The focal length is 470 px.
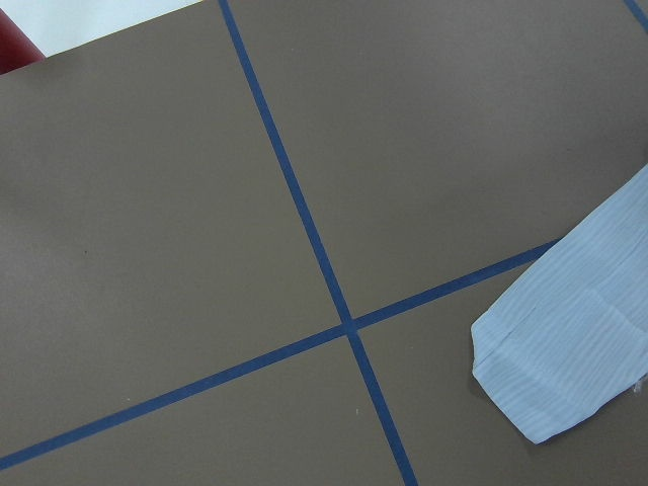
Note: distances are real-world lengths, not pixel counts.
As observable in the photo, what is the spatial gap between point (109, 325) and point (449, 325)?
11.96 inches

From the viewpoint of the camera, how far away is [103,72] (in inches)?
20.02

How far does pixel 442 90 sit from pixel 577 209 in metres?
0.172

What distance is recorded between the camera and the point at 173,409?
0.403m

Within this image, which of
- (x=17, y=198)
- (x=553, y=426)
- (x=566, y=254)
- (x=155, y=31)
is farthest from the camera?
(x=155, y=31)

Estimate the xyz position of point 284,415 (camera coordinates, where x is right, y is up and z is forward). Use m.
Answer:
(-0.034, -0.143, 0.396)

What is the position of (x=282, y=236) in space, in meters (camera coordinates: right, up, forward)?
(-0.039, 0.009, 0.442)

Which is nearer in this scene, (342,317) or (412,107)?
(342,317)

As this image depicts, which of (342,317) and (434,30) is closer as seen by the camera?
(342,317)

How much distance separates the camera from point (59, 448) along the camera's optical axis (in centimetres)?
40.0

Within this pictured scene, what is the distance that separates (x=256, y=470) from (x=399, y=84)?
38.4cm

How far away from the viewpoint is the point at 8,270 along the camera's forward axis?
45.0 centimetres

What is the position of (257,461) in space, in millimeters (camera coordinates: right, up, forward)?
(-55, -177, 387)

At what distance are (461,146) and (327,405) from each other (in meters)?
0.272

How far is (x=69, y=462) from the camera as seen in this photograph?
1.301 feet

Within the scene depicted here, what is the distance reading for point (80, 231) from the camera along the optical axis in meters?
0.457

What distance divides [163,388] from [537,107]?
0.438m

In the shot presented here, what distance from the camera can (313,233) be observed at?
17.36 inches

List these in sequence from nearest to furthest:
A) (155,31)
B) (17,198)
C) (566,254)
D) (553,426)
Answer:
(553,426)
(566,254)
(17,198)
(155,31)

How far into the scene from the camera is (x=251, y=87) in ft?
1.612

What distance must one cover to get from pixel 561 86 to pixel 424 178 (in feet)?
0.559

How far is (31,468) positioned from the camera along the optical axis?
1.303 ft

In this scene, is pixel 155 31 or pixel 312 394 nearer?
pixel 312 394
